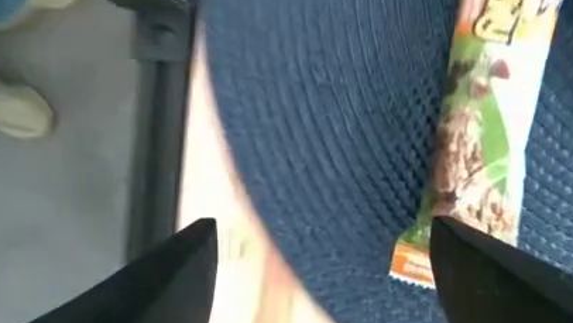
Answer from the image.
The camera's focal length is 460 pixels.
**Question:** Are the camera and point (170, 268) separated by more than 4 inches? Write 1 for yes and 0 for no.
**Answer:** 0

**Question:** What distance is point (544, 315) from the camera at?
**Answer:** 2.6 inches

**Question:** How far away from the viewer does point (347, 81) sit?
**Answer:** 6.7 inches

**Question:** Which of point (522, 281) or point (421, 189) is the shorter distance from the camera?
**Answer:** point (522, 281)

